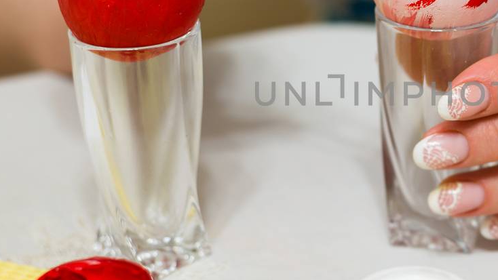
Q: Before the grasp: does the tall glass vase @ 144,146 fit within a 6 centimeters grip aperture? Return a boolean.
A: True
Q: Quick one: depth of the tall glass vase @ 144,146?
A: 51 centimeters
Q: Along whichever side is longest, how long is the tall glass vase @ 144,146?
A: 7 centimeters
